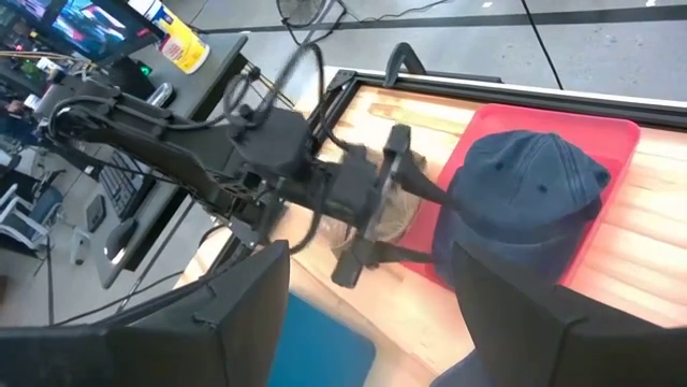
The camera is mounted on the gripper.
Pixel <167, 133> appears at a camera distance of 0.41m.
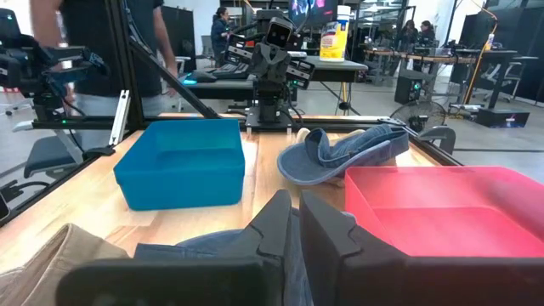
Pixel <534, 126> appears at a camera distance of 3.89m.
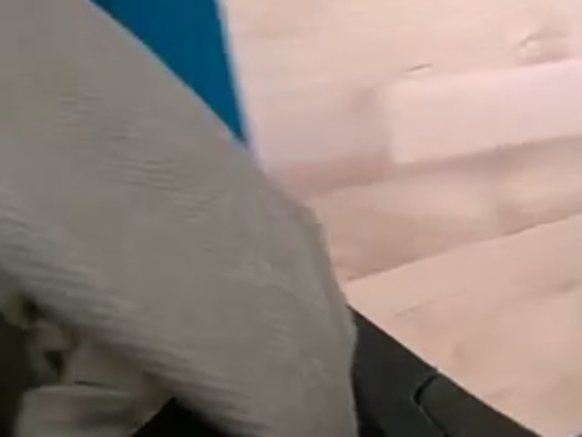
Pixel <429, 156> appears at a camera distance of 0.36m.
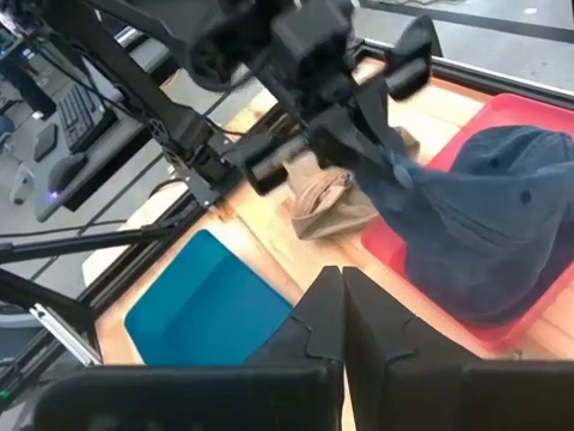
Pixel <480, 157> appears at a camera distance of 0.40m.
